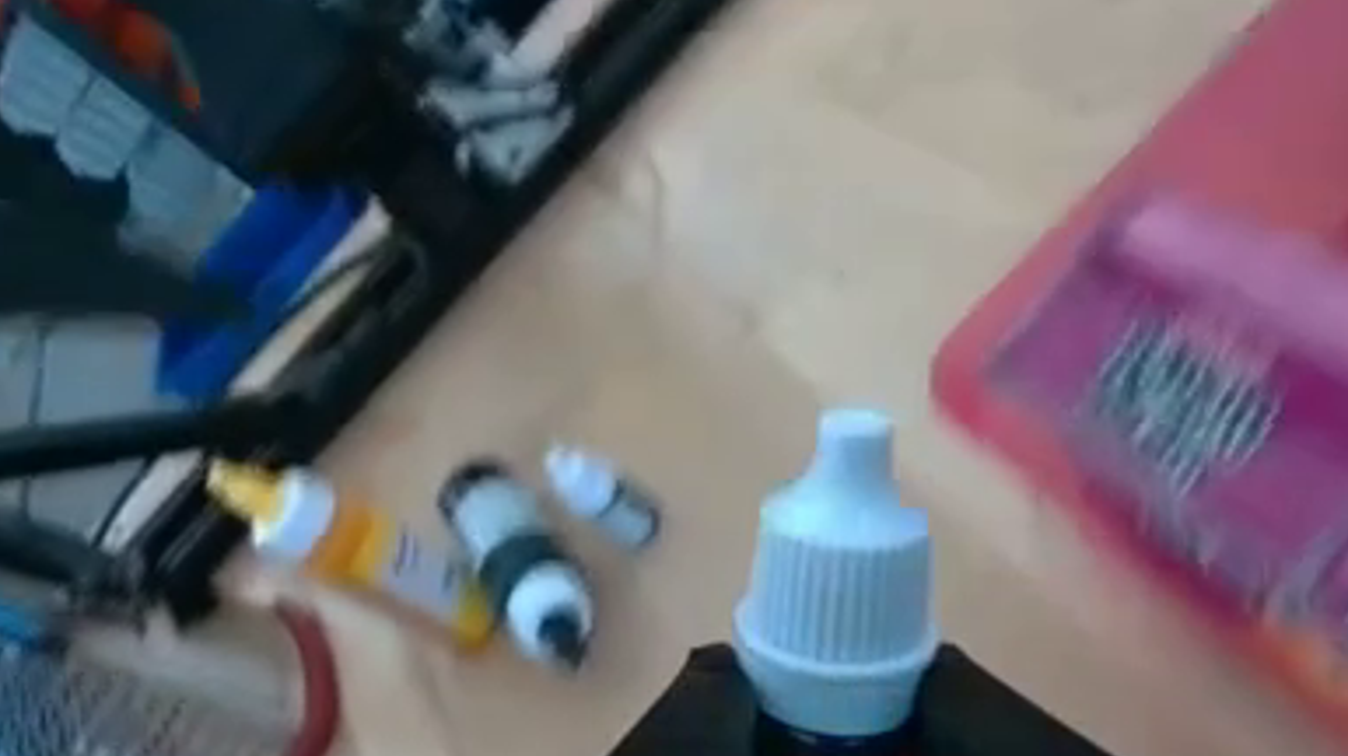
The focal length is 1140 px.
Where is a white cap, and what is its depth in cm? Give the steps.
Pixel: (831, 617)
Edges: (836, 411), (836, 733)
Size in pixels = 733 - 411 = 322 px
True size ≈ 2.6 cm
Depth = focal length * true size / size in pixels = 1140 * 2.6 / 322 = 9.2 cm
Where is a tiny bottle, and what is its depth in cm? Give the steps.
Pixel: (600, 495)
Edges: (547, 453), (654, 538)
Size in pixels = sqrt((654 - 547)^2 + (538 - 453)^2) = 137 px
True size ≈ 5.0 cm
Depth = focal length * true size / size in pixels = 1140 * 5.0 / 137 = 41.6 cm
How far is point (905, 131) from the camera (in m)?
0.439
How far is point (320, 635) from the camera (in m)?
0.518
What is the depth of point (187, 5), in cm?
48.4
